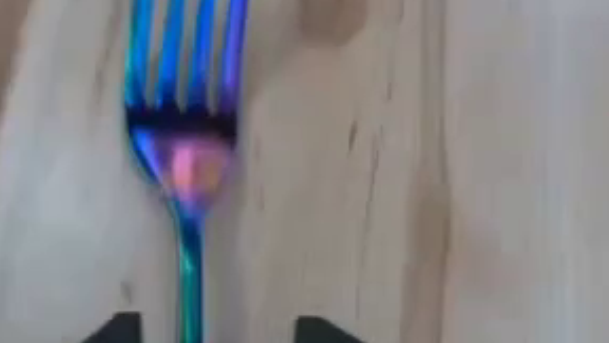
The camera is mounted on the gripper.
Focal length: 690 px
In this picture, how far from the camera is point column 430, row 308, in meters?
0.155 m
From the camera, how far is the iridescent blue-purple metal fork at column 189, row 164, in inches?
5.3 in
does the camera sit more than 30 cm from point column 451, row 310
Nope
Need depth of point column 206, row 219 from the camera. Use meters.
0.139 m
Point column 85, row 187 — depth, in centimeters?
13.0 cm
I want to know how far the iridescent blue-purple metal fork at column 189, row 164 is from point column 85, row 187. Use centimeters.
2.1 cm
